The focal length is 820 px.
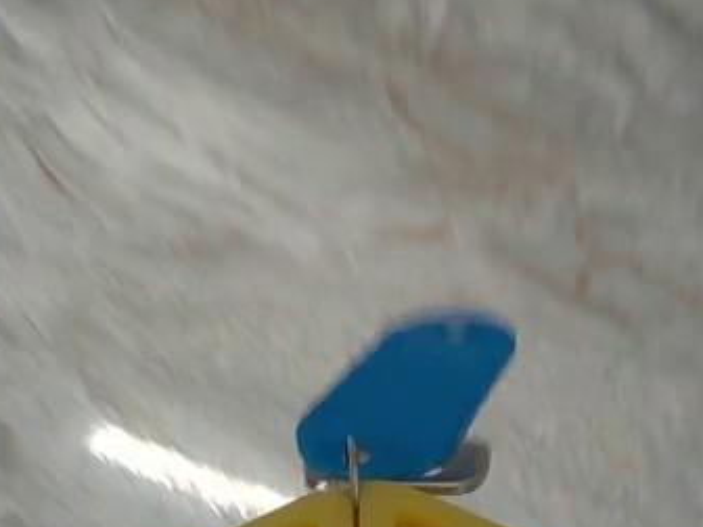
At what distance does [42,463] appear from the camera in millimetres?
299

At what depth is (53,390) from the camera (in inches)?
11.70

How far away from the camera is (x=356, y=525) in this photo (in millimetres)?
82

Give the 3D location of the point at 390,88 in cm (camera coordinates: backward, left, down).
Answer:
(-26.2, -1.2, -5.7)

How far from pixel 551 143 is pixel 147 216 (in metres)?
0.14

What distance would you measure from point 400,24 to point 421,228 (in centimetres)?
6.7

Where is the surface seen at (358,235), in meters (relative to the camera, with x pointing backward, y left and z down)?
(-0.265, -0.002, -0.009)

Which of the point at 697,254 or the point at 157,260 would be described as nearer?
the point at 697,254

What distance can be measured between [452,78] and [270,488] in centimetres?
14.7

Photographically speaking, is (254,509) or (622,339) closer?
(622,339)

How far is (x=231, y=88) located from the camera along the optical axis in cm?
27.7

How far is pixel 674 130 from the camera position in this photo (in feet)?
0.78

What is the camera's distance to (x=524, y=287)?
251 mm

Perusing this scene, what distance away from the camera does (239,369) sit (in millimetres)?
277

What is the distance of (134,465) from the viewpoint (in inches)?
11.36

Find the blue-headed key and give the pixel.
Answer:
(409, 390)

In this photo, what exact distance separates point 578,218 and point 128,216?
15.3 cm
